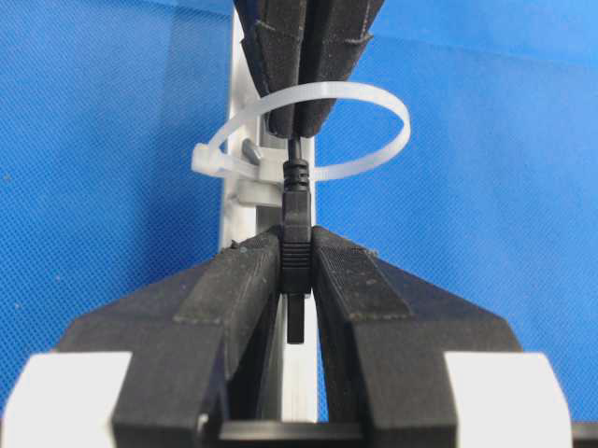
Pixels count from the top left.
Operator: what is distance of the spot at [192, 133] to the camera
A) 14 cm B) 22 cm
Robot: B
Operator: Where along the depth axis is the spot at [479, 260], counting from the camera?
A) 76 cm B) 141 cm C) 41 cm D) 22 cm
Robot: D
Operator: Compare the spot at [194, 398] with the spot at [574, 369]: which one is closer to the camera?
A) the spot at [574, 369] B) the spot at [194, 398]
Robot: B
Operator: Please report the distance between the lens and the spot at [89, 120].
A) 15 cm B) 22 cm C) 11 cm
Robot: B
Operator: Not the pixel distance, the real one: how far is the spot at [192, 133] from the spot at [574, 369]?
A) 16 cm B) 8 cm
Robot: A
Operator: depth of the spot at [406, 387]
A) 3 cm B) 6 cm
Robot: B
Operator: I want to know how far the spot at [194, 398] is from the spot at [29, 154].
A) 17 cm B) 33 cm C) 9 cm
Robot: A
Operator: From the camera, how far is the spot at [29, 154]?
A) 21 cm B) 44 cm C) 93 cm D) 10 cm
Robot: A
